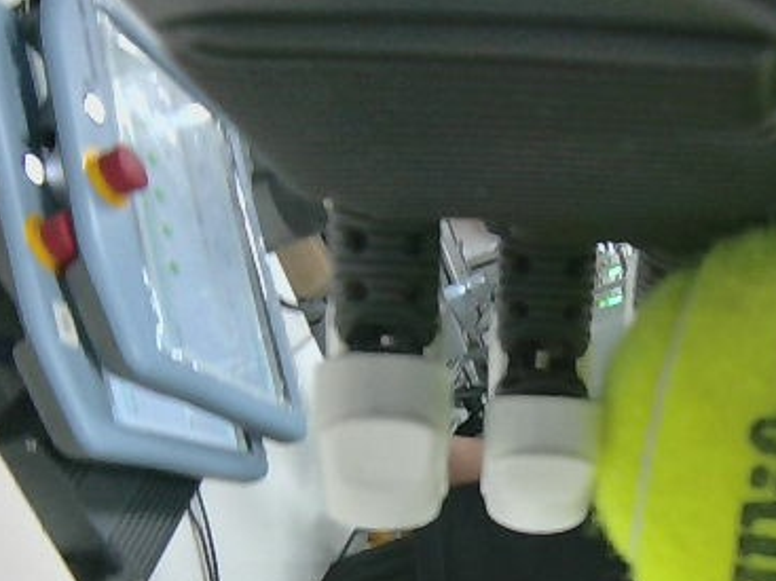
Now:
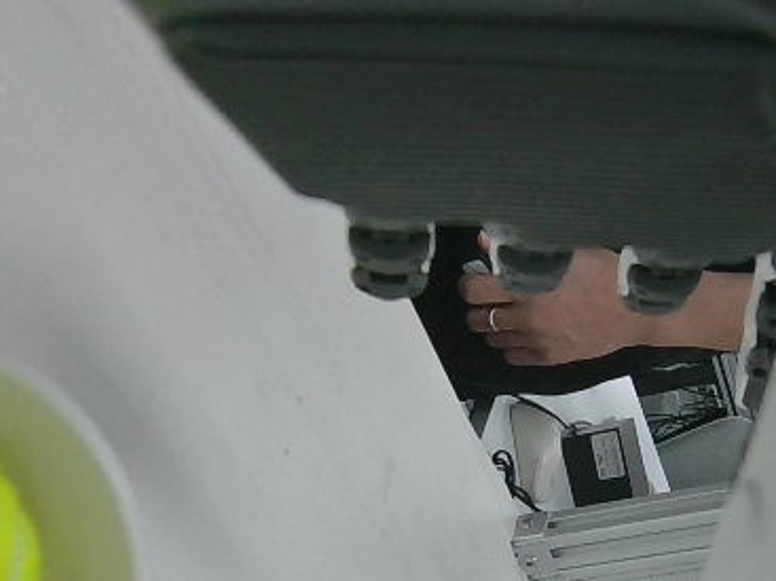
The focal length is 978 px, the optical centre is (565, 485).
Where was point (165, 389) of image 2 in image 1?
out of view
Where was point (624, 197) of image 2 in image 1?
on the gripper
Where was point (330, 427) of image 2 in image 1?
out of view
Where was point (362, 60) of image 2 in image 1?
on the gripper
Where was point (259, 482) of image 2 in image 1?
out of view
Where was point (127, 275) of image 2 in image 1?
out of view
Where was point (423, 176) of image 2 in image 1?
on the gripper
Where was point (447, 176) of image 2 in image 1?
on the gripper
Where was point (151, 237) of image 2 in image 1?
out of view
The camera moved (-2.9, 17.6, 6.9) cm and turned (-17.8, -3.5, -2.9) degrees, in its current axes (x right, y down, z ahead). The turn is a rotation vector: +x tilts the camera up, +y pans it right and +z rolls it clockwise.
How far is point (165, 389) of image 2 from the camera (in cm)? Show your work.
Same point in image 1: out of view, so can't triangulate
Estimated depth ≈ 40.2 cm
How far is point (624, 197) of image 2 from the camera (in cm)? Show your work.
Same point in image 1: it moves with the camera, so can't triangulate
Estimated depth ≈ 9.6 cm
